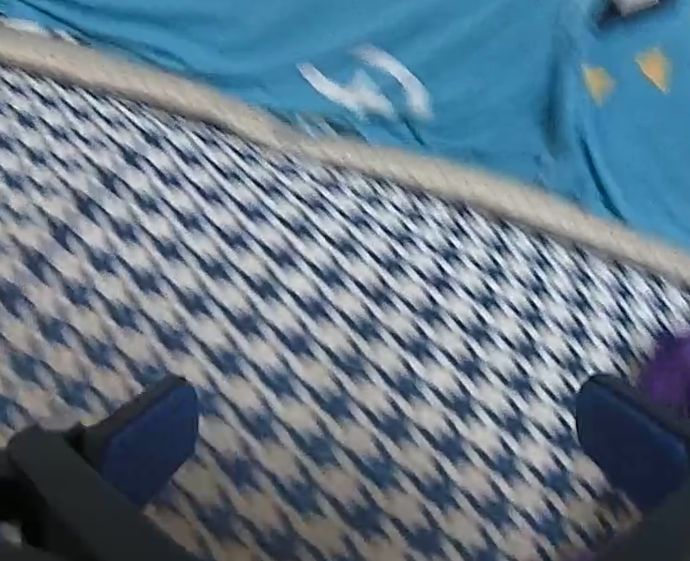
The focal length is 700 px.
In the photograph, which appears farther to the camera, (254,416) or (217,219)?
(217,219)

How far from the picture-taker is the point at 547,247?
38.0 cm

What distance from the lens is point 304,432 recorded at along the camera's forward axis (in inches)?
10.73

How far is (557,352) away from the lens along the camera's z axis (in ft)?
1.06

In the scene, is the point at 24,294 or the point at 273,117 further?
the point at 273,117

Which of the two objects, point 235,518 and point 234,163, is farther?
point 234,163

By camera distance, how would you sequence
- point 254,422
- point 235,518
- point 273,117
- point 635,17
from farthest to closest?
point 273,117 → point 635,17 → point 254,422 → point 235,518

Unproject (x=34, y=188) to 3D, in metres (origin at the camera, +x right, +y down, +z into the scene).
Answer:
(-0.157, -0.044, 0.325)

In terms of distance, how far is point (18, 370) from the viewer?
259 mm

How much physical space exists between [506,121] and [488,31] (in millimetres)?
54

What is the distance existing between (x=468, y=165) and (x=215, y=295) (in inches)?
6.92

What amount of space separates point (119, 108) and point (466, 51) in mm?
204

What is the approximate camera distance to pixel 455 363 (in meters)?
0.31

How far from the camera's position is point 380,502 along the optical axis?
257mm

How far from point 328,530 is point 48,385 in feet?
0.40

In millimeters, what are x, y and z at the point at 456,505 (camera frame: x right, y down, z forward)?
(42, 89, 262)

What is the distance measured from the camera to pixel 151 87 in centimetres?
39.6

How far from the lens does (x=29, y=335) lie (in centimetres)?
27.1

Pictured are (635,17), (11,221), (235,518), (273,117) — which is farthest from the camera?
(273,117)

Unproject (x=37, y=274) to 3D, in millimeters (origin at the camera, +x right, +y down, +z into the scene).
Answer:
(-137, -1, 291)

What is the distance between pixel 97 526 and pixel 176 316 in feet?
0.75

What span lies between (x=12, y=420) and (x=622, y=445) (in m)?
0.22

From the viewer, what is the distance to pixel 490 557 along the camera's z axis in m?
0.25
